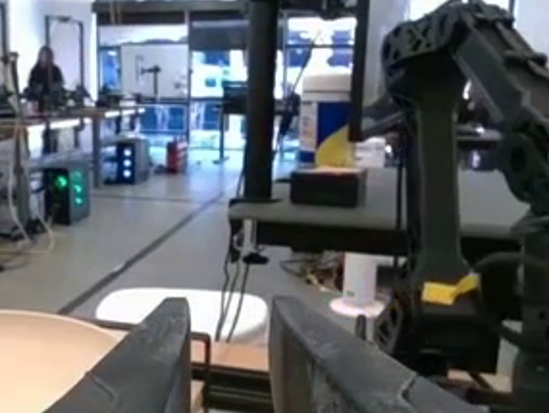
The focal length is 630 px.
Guess how far the spot at x=49, y=288 is from the lens.
1. 56.8 inches
2. 26.5 inches
3. 12.4 inches
4. 121.6 inches
Answer: 4.
whats closer to the camera the spot at x=58, y=201 or the spot at x=488, y=354
1. the spot at x=58, y=201
2. the spot at x=488, y=354
Answer: 2.
Quick one: depth of the spot at x=440, y=317?
1. 12.5 inches
2. 6.5 inches
3. 46.0 inches
4. 24.0 inches
Answer: 4.
Does the spot at x=164, y=313 appear deeper in the image than the spot at x=374, y=217?
1. No
2. Yes
Answer: 1.
Is the spot at x=334, y=203 more than 20 inches from where the picture was taken?
1. No
2. Yes
Answer: 2.
Could you tell me how far apart the spot at x=334, y=203 and the spot at x=440, y=317 really are?
1. 29.8 inches
2. 56.1 inches
3. 15.9 inches
4. 8.4 inches
Answer: 3.
